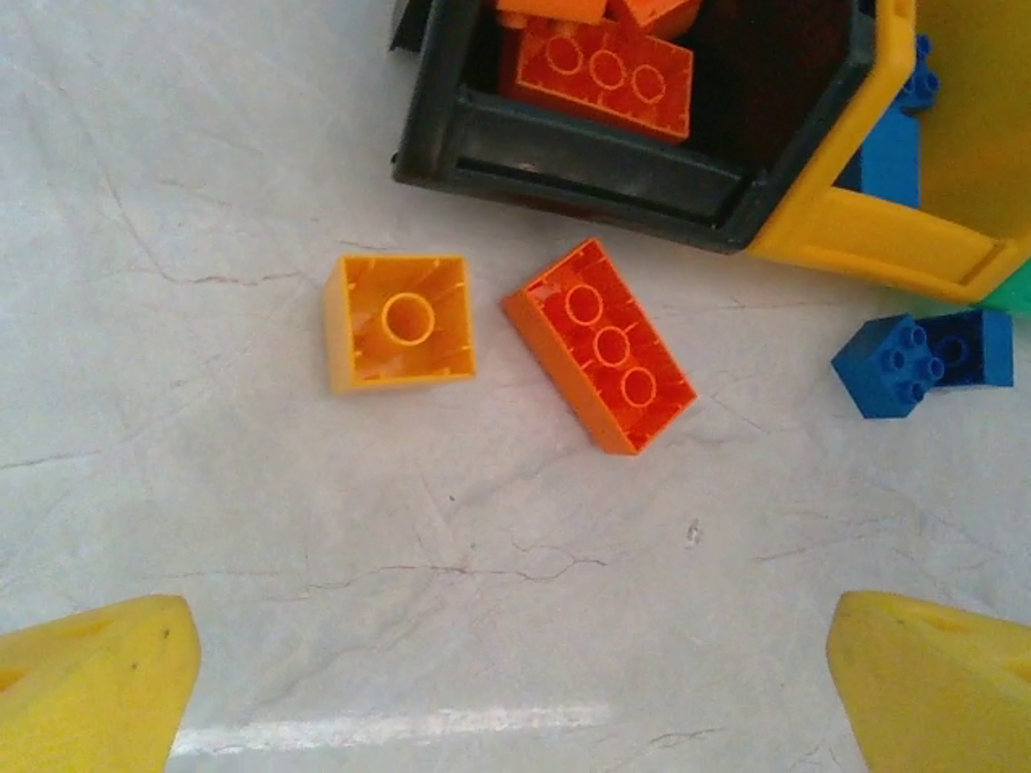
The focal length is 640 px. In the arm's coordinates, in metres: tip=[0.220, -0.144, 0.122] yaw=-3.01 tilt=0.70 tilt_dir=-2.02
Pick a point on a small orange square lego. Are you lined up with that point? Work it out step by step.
Small orange square lego: pixel (398, 322)
Going straight down, the gripper lands at: (363, 545)
Error right in the image ≈ 0.001 m
Error up in the image ≈ 0.059 m
Image right, in the arm's axes = (cos(yaw), sin(yaw)) = (cos(-3.01), sin(-3.01)) = (-0.991, -0.131)
Image up, in the arm's axes = (-sin(yaw), cos(yaw)) = (0.131, -0.991)
Move = error right × image right + error up × image up = 0.001 × (-0.991, -0.131) + 0.059 × (0.131, -0.991) = (0.007, -0.059) m
New position = tip + move = (0.220, -0.144) + (0.007, -0.059) = (0.227, -0.203) m
Distance to move = √(0.007² + (-0.059)²) = 0.059 m
Lined up (within 0.02 m)? 0.059 ≥ 0.02, so no
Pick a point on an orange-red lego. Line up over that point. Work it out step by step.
Orange-red lego: pixel (601, 367)
Going straight down, the gripper lands at: (363, 545)
Error right in the image ≈ 0.070 m
Error up in the image ≈ 0.053 m
Image right, in the arm's axes = (cos(yaw), sin(yaw)) = (cos(-3.01), sin(-3.01)) = (-0.991, -0.131)
Image up, in the arm's axes = (-sin(yaw), cos(yaw)) = (0.131, -0.991)
Move = error right × image right + error up × image up = 0.070 × (-0.991, -0.131) + 0.053 × (0.131, -0.991) = (-0.062, -0.062) m
New position = tip + move = (0.220, -0.144) + (-0.062, -0.062) = (0.158, -0.206) m
Distance to move = √((-0.062)² + (-0.062)²) = 0.088 m
Lined up before moving (within 0.02 m)? 0.088 ≥ 0.02, so no
